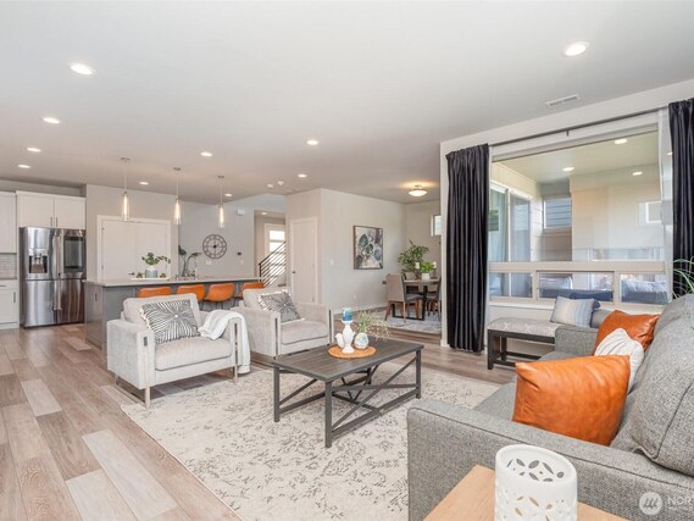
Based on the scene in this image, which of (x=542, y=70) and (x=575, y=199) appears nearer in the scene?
(x=542, y=70)

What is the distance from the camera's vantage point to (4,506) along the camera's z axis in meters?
1.85

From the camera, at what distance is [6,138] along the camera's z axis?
4825 millimetres

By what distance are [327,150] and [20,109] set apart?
132 inches

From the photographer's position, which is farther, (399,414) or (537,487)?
(399,414)

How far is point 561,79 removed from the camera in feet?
10.6

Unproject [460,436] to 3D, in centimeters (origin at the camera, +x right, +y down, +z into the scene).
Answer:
(35, 55, 115)

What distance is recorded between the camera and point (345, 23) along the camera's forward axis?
8.11 feet

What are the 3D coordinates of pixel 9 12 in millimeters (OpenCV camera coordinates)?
(-2110, -1550, 2414)

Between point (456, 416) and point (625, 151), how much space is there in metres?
4.12

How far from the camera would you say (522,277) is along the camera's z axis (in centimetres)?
452

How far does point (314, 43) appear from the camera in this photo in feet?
8.87

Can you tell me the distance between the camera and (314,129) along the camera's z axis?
4499mm

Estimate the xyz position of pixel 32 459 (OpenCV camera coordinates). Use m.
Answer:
(-1.85, 1.17, 2.27)

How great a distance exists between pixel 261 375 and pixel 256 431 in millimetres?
1273

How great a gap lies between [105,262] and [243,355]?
5.44m

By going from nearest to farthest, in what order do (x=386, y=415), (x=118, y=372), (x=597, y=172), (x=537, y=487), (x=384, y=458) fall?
1. (x=537, y=487)
2. (x=384, y=458)
3. (x=386, y=415)
4. (x=118, y=372)
5. (x=597, y=172)

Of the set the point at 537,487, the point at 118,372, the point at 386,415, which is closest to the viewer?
the point at 537,487

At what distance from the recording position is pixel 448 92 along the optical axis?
3.48 m

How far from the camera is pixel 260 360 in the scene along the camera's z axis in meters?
4.41

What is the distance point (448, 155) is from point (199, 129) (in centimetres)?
313

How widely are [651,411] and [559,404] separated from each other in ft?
0.89

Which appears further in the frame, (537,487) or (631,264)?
(631,264)
